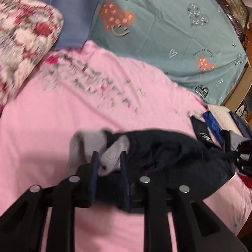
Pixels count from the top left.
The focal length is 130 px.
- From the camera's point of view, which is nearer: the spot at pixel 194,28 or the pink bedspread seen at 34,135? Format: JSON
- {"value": "pink bedspread seen at 34,135"}
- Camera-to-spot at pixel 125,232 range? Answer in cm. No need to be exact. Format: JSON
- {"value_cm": 14}
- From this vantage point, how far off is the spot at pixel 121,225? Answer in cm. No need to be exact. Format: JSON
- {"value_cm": 15}
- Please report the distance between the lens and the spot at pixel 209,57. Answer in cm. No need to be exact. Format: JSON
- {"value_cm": 61}
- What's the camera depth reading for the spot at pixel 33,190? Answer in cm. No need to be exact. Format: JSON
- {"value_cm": 6}
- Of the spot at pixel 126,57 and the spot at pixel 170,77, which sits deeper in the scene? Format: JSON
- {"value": "spot at pixel 170,77"}
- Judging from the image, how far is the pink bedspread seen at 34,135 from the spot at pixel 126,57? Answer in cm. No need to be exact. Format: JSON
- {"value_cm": 54}
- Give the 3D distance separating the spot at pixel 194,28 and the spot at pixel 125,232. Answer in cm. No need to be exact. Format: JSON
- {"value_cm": 83}
